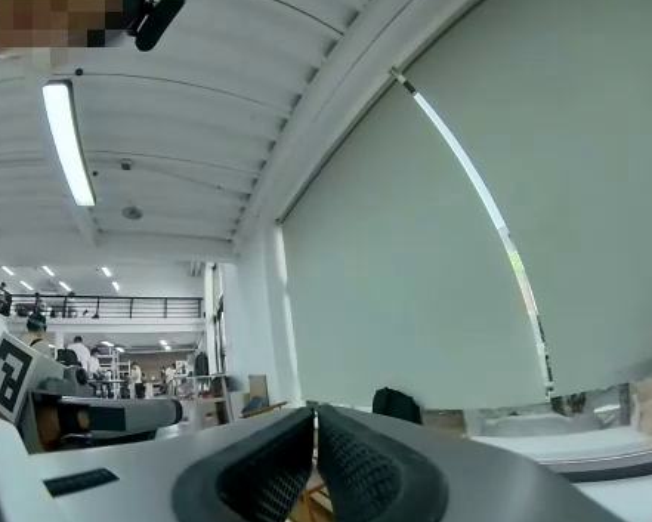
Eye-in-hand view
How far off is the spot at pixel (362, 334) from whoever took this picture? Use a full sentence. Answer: From the lens, the spot at pixel (362, 334) is about 1.2 metres away.
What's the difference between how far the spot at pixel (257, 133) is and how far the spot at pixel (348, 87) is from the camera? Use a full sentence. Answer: The additional distance from the camera to the spot at pixel (257, 133), beyond the spot at pixel (348, 87), is 0.5 metres.
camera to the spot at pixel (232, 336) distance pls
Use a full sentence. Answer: From the lens, the spot at pixel (232, 336) is about 2.9 metres away.
